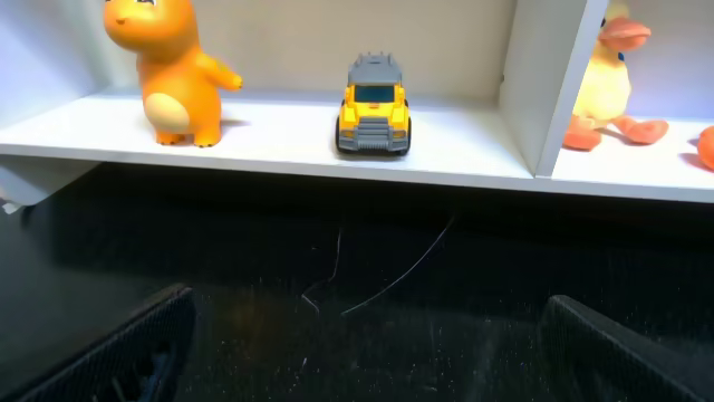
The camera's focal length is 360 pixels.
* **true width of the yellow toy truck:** 52 mm
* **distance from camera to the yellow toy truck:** 286 mm
